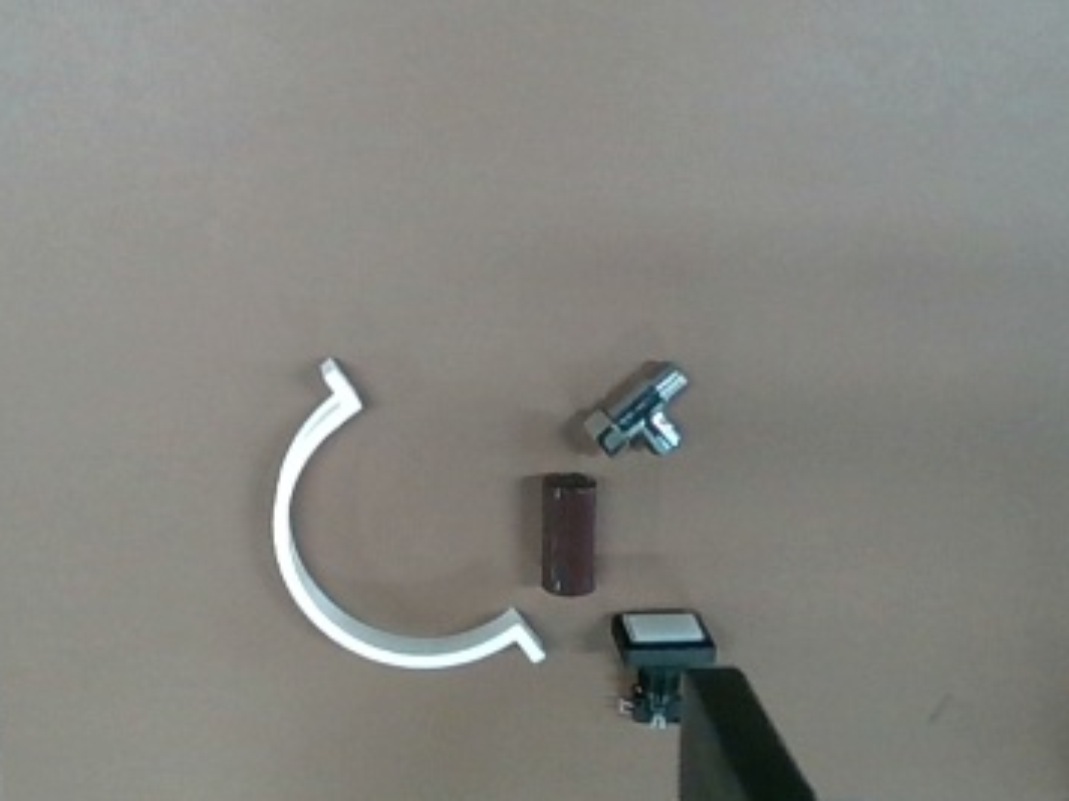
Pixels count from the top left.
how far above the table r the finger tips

About 46.0 cm.

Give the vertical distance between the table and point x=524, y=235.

About 0.0 cm.

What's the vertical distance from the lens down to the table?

About 61.4 cm.

